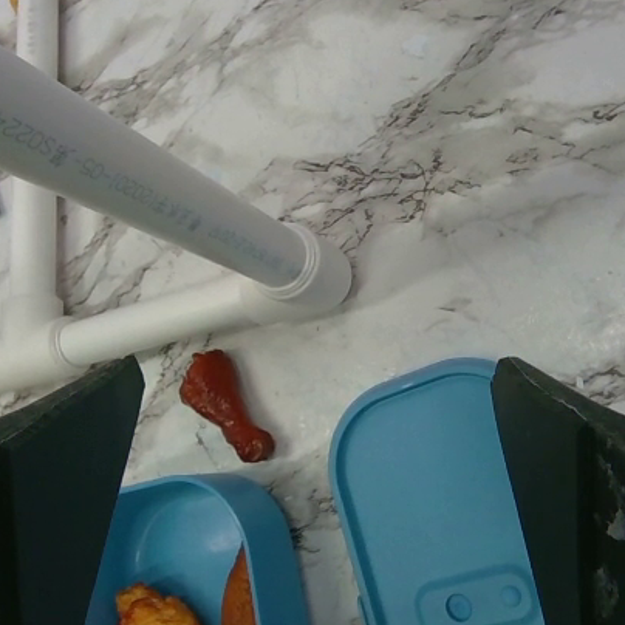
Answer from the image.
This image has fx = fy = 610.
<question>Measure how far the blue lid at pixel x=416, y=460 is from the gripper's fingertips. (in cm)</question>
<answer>around 12.7 centimetres</answer>
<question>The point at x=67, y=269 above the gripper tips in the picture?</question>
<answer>yes</answer>
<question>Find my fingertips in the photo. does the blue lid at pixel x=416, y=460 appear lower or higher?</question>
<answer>lower</answer>
